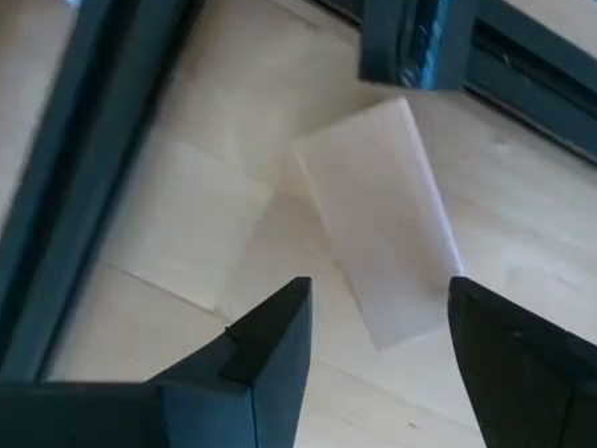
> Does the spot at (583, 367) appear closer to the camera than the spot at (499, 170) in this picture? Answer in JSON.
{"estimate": true}
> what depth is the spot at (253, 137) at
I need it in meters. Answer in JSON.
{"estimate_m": 0.134}
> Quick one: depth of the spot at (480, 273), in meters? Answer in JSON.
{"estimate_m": 0.142}
